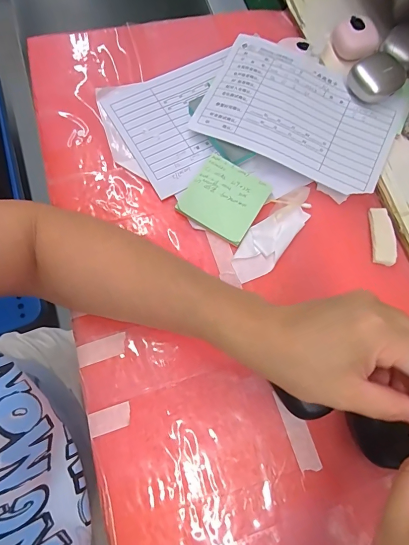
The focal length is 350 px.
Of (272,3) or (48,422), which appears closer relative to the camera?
(48,422)

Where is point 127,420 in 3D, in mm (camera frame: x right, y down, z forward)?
(-67, 129, 304)

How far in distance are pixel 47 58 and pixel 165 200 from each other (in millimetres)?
248

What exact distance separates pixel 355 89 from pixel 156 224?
266 millimetres

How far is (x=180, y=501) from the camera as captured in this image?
0.947 feet

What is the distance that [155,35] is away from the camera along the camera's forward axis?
45.1 centimetres

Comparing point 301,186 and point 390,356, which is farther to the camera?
point 301,186

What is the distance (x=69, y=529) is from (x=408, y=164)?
1.477 feet

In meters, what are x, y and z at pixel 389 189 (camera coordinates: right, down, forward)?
(0.197, -0.088, 0.371)

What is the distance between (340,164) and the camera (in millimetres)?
373

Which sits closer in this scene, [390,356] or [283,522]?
[390,356]

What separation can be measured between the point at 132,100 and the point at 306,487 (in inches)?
17.00

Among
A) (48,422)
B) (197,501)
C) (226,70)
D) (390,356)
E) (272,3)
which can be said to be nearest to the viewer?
(390,356)

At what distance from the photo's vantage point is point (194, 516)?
0.939 feet

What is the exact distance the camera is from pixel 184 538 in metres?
0.281

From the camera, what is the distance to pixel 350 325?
204mm

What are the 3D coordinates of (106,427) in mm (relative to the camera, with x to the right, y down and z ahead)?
(-84, 134, 300)

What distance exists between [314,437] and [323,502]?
1.98 inches

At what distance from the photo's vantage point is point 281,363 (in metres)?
0.221

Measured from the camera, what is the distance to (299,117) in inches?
15.00

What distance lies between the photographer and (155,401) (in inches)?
12.23

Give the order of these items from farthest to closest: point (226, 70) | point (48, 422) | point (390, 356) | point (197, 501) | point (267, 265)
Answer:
1. point (226, 70)
2. point (267, 265)
3. point (197, 501)
4. point (48, 422)
5. point (390, 356)

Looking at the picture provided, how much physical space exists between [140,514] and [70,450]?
8.2 cm
